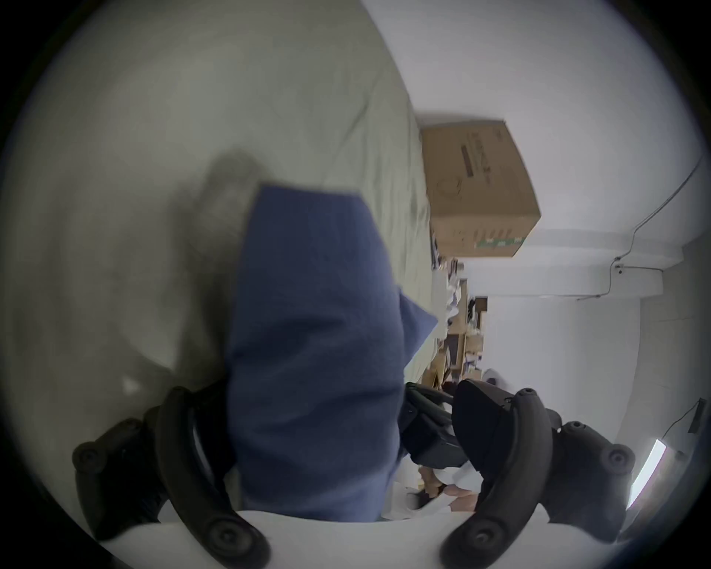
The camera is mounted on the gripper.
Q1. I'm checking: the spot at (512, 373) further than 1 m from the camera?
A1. Yes

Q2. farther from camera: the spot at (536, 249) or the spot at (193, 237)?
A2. The more distant is the spot at (536, 249).

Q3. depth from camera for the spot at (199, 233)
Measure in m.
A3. Around 0.06 m.

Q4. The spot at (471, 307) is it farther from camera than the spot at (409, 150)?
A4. Yes

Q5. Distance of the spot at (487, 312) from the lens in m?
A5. Roughly 2.65 m.

